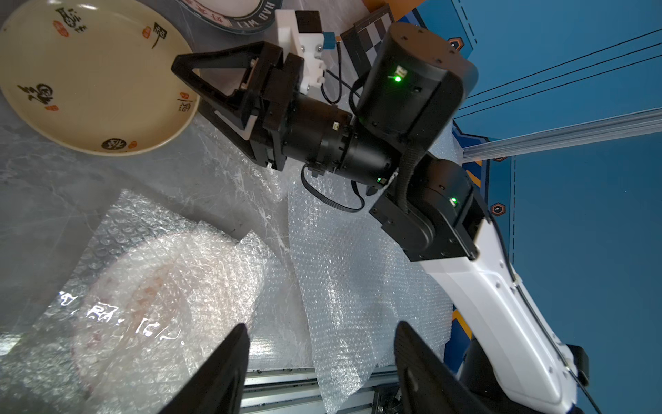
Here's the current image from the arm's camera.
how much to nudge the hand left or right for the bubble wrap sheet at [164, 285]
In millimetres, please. Around 176 millimetres to the left.
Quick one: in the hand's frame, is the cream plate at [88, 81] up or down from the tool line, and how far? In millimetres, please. It's 86 millimetres up.
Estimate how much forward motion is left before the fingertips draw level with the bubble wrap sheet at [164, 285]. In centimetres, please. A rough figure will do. 13 centimetres from the fingertips.
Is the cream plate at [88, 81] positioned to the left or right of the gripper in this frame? My answer: left.
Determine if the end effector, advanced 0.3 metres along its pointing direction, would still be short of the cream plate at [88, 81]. No
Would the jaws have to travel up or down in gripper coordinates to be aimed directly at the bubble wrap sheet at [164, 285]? Move the gripper down.
